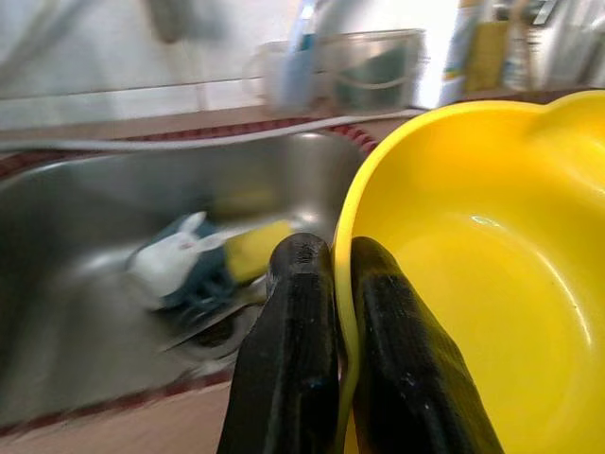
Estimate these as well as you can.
For the yellow bowl seen at (x=462, y=275) versus the spot at (x=226, y=47), the deeper object is the spot at (x=226, y=47).
Looking at the spot at (x=565, y=82) and the spot at (x=248, y=306), the camera sits closer to the spot at (x=248, y=306).
Measured from the camera, the spot at (x=299, y=218) is 53.7 centimeters away.
The camera is separated from the spot at (x=564, y=247) by 13.8 centimeters.
The spot at (x=592, y=439) appears at a camera distance of 11.9 centimeters.
In camera coordinates, the spot at (x=527, y=125) has a depth of 11.6 centimeters.
